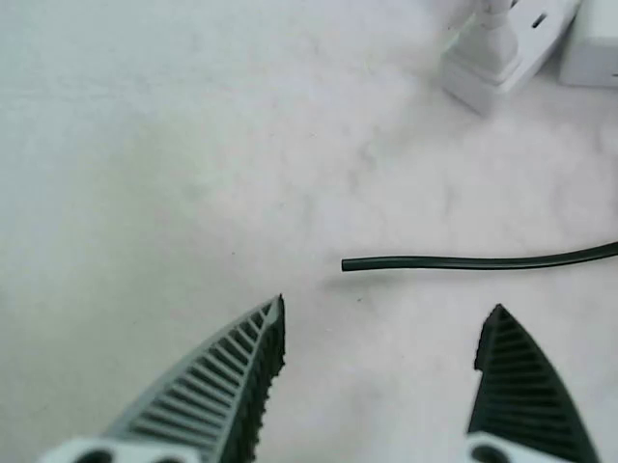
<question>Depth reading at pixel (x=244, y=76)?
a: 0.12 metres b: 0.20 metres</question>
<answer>b: 0.20 metres</answer>
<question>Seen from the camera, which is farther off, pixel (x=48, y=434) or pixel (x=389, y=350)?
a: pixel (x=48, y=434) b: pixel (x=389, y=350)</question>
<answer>a: pixel (x=48, y=434)</answer>
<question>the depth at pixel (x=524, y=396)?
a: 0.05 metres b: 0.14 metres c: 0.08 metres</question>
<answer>c: 0.08 metres</answer>
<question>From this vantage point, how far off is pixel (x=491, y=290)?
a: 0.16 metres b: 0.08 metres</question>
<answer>a: 0.16 metres</answer>
